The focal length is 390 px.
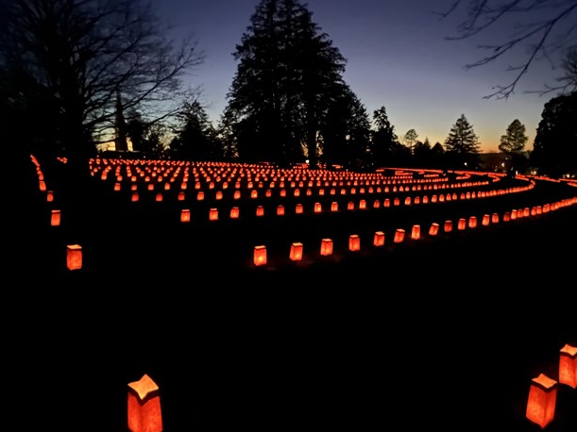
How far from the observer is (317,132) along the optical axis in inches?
1375

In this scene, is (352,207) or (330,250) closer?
(330,250)

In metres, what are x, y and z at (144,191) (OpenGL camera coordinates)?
(-5.00, 0.92, -14.52)

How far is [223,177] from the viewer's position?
18.5m

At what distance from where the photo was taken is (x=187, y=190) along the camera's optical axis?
1495cm

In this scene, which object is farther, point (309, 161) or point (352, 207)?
point (309, 161)

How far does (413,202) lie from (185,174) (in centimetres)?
981

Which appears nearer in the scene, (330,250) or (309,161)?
(330,250)

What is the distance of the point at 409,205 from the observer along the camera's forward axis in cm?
1339

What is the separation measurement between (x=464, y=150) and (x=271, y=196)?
46.3 metres

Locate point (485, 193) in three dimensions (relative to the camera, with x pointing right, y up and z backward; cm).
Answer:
(861, 94, -1616)

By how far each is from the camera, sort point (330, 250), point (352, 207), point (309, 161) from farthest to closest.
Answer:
point (309, 161) → point (352, 207) → point (330, 250)

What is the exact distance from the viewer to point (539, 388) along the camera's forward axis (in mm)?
3041

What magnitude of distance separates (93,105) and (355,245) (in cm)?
1045

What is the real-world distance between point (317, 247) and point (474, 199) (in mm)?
9828

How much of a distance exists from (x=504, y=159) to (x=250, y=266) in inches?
2337

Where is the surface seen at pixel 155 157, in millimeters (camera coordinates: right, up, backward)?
(-10667, 4854, -33030)

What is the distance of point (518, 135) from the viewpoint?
56615mm

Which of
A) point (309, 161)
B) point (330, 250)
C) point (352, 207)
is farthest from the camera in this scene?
point (309, 161)

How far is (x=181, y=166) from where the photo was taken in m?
22.4

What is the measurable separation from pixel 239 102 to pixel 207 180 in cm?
1856

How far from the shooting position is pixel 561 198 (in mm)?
15981

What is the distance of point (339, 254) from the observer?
304 inches
